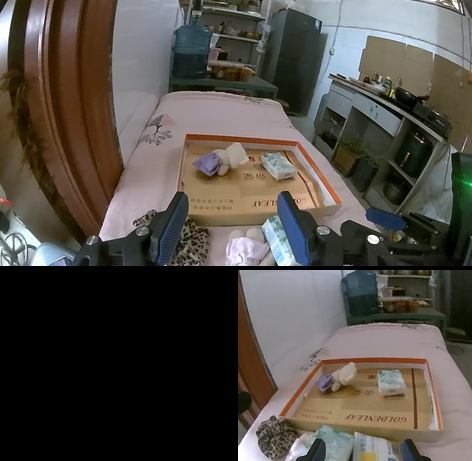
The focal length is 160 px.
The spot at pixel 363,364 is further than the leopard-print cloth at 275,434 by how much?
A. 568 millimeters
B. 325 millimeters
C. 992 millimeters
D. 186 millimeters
D.
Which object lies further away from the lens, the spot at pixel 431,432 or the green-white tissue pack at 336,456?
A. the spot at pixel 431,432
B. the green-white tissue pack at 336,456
A.
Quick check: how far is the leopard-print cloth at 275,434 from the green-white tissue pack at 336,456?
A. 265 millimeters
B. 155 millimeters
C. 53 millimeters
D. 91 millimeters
B.
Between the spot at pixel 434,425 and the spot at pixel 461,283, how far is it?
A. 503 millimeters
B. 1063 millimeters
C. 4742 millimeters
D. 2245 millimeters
D.
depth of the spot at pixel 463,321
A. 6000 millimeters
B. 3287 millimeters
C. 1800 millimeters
C.
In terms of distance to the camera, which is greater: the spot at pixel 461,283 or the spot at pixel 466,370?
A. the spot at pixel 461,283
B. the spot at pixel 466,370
A.
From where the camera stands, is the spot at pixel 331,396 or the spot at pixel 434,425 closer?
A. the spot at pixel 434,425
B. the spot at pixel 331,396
A.
